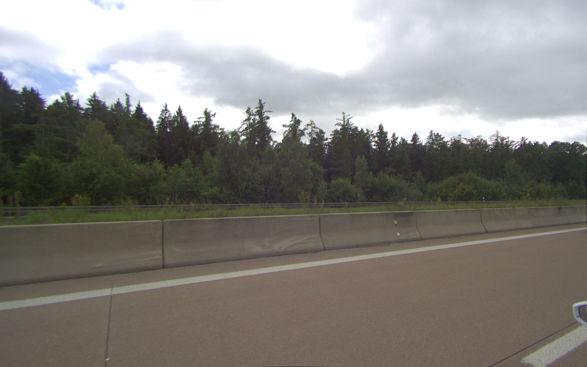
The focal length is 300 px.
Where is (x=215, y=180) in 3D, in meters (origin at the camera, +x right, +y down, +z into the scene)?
(-11.61, -0.67, 43.84)

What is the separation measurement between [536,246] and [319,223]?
574cm

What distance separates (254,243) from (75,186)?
3516 centimetres

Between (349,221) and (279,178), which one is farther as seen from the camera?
(279,178)

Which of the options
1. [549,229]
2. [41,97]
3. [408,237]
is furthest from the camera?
[41,97]

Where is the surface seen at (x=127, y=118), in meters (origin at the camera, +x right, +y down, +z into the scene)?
(-37.60, -14.36, 67.07)

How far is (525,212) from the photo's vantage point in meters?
12.6

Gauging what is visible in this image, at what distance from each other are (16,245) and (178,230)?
2281 millimetres

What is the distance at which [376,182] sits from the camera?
182 ft

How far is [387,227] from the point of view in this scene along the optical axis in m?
8.41

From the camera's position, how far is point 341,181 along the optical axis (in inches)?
2013

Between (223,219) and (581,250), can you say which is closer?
(223,219)

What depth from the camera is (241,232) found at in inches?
248

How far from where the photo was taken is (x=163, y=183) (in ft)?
117

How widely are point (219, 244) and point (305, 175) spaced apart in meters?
38.5

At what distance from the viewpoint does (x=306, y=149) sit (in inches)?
1814

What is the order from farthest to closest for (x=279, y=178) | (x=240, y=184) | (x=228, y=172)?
(x=279, y=178) → (x=228, y=172) → (x=240, y=184)

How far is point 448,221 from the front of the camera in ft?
32.4

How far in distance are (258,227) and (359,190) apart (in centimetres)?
4600

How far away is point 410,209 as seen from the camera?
904cm

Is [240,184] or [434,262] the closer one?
[434,262]

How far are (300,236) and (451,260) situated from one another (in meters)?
3.22

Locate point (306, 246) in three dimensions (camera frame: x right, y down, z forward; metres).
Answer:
(0.23, 1.33, 6.85)
